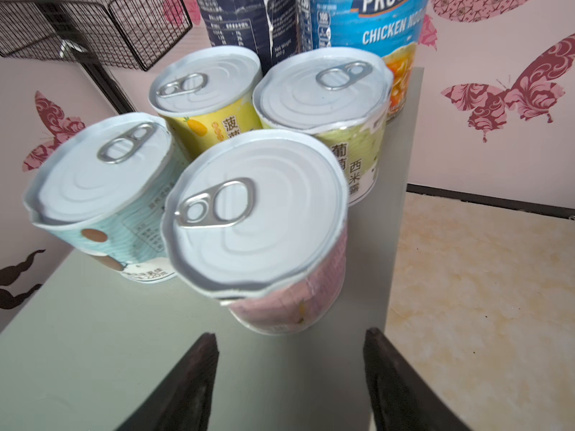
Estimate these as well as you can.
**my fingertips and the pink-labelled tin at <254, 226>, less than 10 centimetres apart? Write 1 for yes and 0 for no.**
1

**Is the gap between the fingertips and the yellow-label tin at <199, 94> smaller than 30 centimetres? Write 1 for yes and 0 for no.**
1

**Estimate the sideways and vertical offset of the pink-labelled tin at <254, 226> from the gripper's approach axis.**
1.2 centimetres to the left, then 4.0 centimetres up

